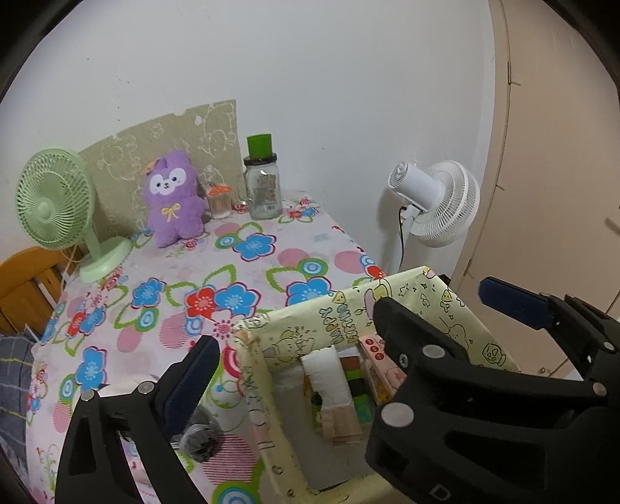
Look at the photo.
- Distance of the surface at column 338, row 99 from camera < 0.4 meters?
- no
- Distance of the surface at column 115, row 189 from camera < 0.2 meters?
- no
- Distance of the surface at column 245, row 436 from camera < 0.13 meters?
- no
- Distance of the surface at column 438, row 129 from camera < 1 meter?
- yes
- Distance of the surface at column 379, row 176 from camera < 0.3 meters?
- no
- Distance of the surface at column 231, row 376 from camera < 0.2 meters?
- no
